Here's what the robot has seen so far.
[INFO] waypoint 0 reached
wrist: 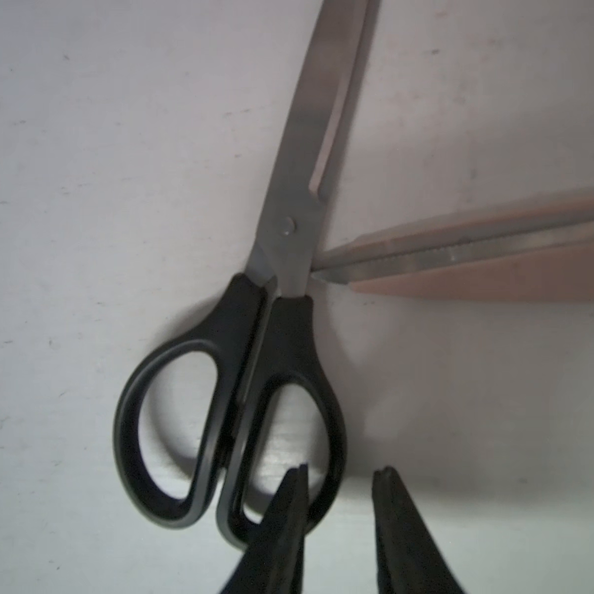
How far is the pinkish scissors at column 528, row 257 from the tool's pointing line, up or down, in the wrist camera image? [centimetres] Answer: Target offset 5.8 centimeters up.
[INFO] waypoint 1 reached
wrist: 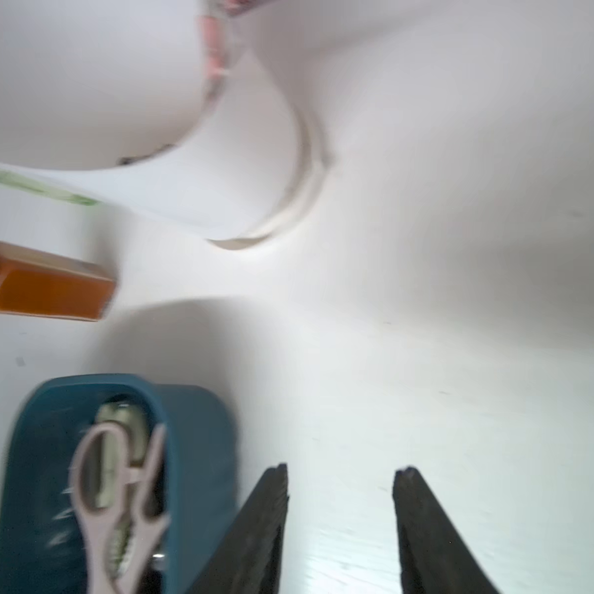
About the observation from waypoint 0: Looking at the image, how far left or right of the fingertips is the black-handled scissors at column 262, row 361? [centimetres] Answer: Estimate: 2.1 centimeters left.
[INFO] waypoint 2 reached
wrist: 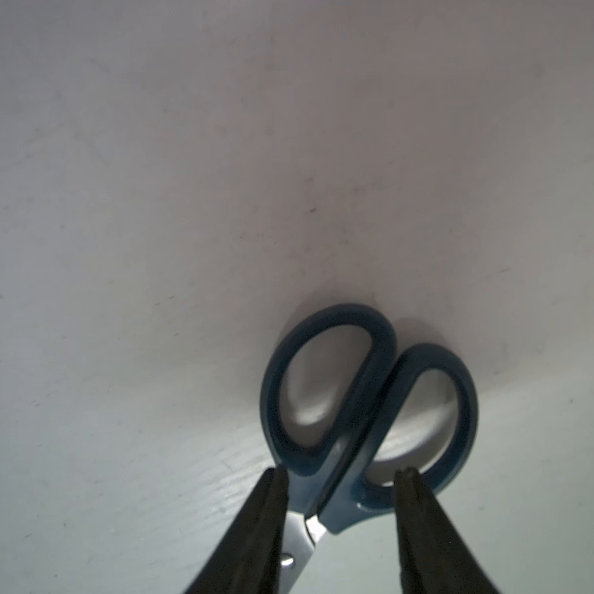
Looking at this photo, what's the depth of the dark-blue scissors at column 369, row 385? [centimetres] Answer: About 10.6 centimeters from the camera.
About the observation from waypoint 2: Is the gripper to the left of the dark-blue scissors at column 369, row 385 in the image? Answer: yes
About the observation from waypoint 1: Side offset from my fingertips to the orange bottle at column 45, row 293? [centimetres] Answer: For the orange bottle at column 45, row 293: 23.2 centimeters left.
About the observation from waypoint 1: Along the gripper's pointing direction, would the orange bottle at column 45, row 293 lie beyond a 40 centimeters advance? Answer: no
